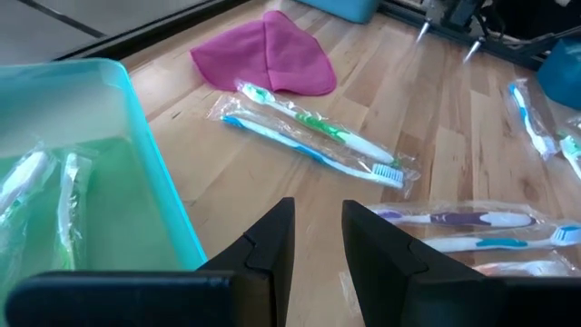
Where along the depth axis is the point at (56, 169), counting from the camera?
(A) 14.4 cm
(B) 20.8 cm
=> B
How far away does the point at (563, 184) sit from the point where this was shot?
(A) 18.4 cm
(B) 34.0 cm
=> B
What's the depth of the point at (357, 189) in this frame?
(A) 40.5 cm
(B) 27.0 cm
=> B
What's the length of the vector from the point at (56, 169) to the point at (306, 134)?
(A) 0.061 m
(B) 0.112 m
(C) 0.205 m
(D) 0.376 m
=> C
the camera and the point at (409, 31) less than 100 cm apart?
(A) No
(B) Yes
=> B
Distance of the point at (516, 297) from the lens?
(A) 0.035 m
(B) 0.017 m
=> A
